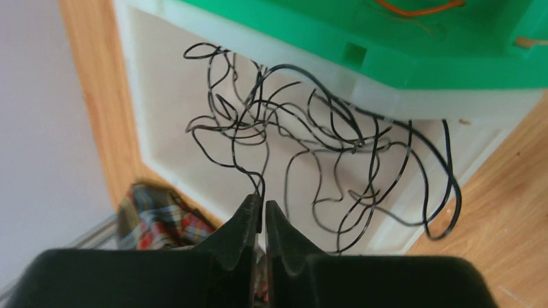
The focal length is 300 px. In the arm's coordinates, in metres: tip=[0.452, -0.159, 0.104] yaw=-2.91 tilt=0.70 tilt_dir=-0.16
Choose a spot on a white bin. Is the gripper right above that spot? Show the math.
White bin: pixel (166, 102)
Where the gripper would land: (333, 142)
Gap right in the picture ≈ -0.089 m
Gap up in the picture ≈ 0.025 m
Picture right, in the arm's axes = (cos(yaw), sin(yaw)) = (cos(-2.91), sin(-2.91)) = (-0.973, -0.230)
Picture up, in the arm's axes = (-sin(yaw), cos(yaw)) = (0.230, -0.973)
Move = gap right × picture right + gap up × picture up = -0.089 × (-0.973, -0.230) + 0.025 × (0.230, -0.973) = (0.092, -0.004) m
Target = tip + move = (0.452, -0.159) + (0.092, -0.004) = (0.544, -0.163) m
Distance to move = √(0.092² + (-0.004)²) = 0.092 m
Lined up (within 0.02 m)? 0.092 ≥ 0.02, so no
